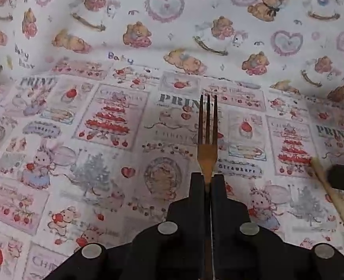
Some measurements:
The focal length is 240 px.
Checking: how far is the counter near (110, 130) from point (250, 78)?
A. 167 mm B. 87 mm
A. 167 mm
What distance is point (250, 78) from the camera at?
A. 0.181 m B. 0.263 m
B. 0.263 m
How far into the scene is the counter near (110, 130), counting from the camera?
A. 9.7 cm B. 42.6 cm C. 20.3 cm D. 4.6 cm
C. 20.3 cm
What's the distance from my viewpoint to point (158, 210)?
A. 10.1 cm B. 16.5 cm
B. 16.5 cm
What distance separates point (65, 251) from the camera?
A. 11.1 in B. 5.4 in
B. 5.4 in
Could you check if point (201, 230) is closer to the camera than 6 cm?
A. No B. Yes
A. No
